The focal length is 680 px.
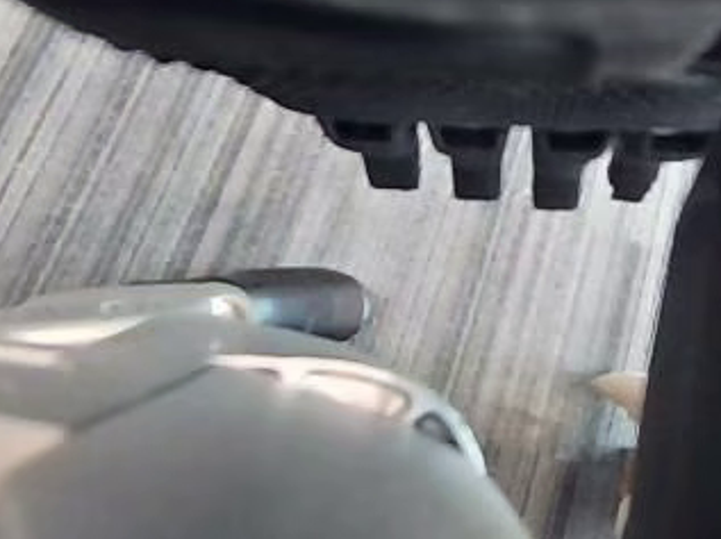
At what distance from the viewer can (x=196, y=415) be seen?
11.3 centimetres

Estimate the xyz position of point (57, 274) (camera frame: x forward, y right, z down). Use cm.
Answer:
(62.8, -23.6, 0.1)

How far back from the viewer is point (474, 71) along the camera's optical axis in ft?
0.198

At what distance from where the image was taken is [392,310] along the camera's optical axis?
0.615 metres

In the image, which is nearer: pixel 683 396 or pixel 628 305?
pixel 683 396

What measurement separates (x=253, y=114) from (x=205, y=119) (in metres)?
0.039

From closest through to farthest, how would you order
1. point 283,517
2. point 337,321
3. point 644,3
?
point 644,3
point 283,517
point 337,321

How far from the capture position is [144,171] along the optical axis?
0.627 meters

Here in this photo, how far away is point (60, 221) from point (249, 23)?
61.2 centimetres

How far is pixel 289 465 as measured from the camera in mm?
98

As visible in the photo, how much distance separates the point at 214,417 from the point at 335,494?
0.027 m

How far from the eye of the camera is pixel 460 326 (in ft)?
2.023

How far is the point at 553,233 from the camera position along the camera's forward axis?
24.46 inches

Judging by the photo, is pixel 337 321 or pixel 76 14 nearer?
pixel 76 14

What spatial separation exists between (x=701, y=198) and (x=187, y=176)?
1.963 feet

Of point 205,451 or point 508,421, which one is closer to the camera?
point 205,451

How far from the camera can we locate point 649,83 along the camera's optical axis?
0.057 metres

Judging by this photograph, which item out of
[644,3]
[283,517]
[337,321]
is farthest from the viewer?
[337,321]

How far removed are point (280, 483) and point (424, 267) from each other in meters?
0.528

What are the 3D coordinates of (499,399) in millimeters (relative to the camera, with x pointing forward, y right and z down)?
(619, 126, 120)

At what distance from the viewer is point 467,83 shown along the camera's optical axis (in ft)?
0.215

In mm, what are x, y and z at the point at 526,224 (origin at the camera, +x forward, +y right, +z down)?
(620, 154, -42)

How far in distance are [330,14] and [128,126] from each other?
609 millimetres
